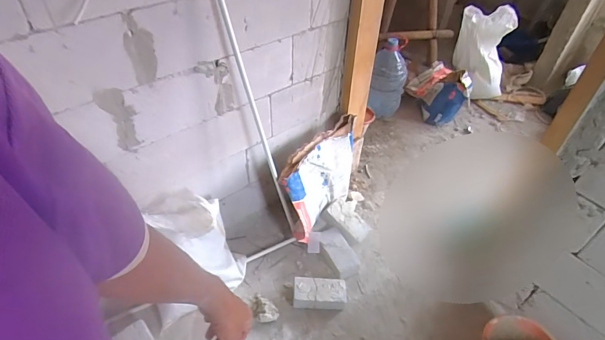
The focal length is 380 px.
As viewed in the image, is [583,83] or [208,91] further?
[208,91]

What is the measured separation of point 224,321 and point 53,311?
0.418m

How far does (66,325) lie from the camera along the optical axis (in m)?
0.168

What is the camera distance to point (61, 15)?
30.59 inches

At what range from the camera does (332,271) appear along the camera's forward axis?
141.4cm

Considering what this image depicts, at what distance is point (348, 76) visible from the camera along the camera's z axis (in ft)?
4.483

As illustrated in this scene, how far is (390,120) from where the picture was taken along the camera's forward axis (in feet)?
6.314

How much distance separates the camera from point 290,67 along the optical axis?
4.024 ft

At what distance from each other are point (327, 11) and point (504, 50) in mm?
1306

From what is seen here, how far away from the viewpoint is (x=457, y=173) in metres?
1.666

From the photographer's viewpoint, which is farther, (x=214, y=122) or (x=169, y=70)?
(x=214, y=122)

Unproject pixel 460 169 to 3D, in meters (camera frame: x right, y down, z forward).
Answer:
(0.703, -0.004, 1.688)

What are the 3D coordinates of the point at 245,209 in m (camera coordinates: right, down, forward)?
(-0.232, 0.159, 1.540)

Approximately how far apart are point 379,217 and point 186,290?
3.975ft

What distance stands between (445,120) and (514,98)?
39.2 cm

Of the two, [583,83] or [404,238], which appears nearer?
[583,83]

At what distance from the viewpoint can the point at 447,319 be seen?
1.288m

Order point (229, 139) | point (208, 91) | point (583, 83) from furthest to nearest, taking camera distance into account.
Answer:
point (229, 139)
point (208, 91)
point (583, 83)

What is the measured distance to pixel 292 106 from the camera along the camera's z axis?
4.412 ft

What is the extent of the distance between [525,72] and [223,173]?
1.552 metres

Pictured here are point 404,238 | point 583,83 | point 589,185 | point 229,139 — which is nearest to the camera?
point 583,83

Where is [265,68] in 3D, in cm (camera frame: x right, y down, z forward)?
(-11.7, -31.8, 118.6)

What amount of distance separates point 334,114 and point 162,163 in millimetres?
661
